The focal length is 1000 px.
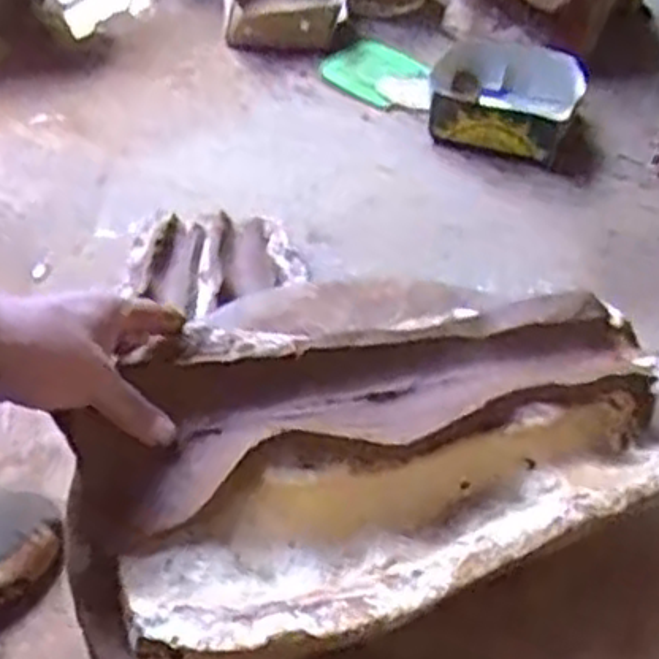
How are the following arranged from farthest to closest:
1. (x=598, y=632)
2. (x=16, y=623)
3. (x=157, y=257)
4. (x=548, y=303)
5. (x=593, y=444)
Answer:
(x=157, y=257), (x=16, y=623), (x=548, y=303), (x=593, y=444), (x=598, y=632)

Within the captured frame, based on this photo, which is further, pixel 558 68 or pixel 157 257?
pixel 558 68

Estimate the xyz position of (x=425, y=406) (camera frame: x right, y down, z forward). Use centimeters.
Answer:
(6.1, 4.9, 62.8)

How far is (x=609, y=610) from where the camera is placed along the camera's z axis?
21.41 inches

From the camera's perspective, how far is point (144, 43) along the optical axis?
1.534m

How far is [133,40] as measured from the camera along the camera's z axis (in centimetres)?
154.0

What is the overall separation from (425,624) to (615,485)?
13.7 centimetres

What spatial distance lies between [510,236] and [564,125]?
18.9cm

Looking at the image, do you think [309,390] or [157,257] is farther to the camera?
[157,257]

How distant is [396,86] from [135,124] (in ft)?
1.238

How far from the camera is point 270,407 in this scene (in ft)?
2.006

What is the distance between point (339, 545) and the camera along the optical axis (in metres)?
0.565

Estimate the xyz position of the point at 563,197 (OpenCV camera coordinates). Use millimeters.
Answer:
(318, -180, 1352)

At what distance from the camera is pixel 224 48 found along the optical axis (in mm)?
1540

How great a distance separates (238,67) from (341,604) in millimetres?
1155

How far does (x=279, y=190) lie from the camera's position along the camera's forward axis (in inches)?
54.86

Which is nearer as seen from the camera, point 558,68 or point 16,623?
point 16,623

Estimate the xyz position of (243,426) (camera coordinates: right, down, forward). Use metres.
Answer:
(-0.052, 0.059, 0.606)

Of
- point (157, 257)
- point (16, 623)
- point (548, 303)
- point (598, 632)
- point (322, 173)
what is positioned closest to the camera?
point (598, 632)

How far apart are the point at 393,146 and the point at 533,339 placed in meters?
0.776

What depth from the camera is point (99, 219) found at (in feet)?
4.116

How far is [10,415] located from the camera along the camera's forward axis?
99.1 centimetres

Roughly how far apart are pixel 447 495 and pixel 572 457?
8.3cm
